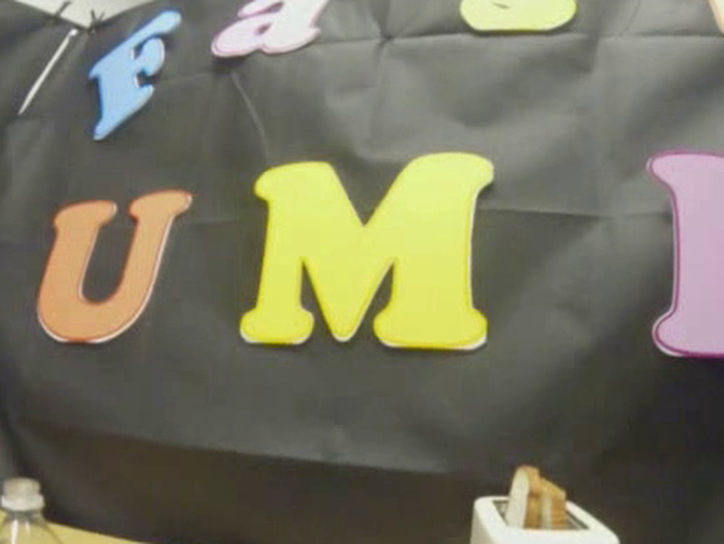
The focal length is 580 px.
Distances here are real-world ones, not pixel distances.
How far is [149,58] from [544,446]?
108.5 cm

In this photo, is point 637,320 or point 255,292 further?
point 255,292

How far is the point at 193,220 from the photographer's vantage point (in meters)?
0.880

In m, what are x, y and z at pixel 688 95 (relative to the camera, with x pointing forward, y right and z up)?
(0.633, 0.388, 0.293)

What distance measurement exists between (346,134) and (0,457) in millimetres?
870

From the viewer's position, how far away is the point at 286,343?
0.756 meters

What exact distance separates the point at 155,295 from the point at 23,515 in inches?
22.60

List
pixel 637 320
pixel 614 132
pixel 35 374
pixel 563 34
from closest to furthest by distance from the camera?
pixel 637 320 < pixel 614 132 < pixel 563 34 < pixel 35 374

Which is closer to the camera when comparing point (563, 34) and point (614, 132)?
point (614, 132)

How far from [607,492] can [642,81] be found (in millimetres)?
599

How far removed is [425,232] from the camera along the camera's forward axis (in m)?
0.728

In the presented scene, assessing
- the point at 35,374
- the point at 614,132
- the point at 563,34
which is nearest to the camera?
the point at 614,132

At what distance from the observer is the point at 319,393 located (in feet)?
2.347

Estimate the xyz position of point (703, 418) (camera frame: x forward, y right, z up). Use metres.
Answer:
(0.536, 0.375, -0.156)

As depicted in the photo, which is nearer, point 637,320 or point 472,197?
point 637,320

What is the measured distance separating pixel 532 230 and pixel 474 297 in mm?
116

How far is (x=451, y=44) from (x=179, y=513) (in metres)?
0.873

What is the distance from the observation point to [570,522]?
1.560 feet

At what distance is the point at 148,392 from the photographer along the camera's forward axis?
2.639 ft

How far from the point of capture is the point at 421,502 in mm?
637

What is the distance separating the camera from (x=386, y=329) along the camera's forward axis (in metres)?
0.710

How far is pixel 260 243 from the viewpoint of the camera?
82.0 cm

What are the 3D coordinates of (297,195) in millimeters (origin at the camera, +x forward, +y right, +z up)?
(818, -90, 127)
